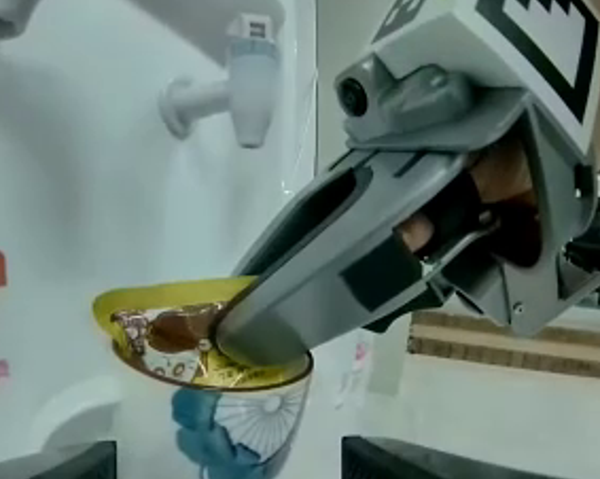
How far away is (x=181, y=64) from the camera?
159mm

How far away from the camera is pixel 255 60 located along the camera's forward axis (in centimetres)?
14.3

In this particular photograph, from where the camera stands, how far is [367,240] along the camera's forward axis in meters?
0.120

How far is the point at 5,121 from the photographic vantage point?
76 millimetres

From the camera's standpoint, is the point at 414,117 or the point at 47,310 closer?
the point at 47,310

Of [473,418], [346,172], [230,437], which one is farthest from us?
[473,418]

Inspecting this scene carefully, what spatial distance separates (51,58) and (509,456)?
145.4cm

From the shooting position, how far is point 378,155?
5.83 inches

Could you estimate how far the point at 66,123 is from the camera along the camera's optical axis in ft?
0.325

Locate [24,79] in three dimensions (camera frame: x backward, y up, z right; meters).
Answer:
(-0.082, 0.061, -0.091)

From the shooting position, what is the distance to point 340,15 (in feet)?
4.593

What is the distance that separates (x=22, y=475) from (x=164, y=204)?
0.138m

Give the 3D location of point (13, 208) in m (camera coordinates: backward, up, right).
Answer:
(-0.080, 0.014, -0.093)

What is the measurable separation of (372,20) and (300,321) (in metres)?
1.634

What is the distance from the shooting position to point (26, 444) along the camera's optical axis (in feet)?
0.244

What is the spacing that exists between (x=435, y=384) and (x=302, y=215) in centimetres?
166.1

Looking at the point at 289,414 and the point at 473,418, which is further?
the point at 473,418

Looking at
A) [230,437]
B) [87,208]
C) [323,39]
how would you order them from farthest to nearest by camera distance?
[323,39]
[87,208]
[230,437]

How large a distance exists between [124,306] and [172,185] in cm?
7.3

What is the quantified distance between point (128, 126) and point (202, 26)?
0.290 ft

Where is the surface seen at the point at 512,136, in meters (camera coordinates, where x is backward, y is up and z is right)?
(-0.128, 0.045, 0.090)

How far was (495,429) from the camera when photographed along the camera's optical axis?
1.100 metres

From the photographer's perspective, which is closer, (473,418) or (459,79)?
(459,79)
